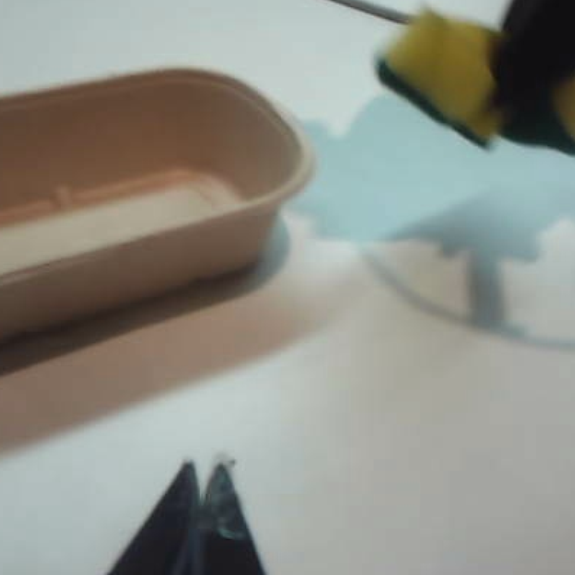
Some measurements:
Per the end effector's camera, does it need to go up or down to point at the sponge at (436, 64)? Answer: up
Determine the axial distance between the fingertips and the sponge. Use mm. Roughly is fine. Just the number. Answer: 189
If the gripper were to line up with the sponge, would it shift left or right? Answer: right
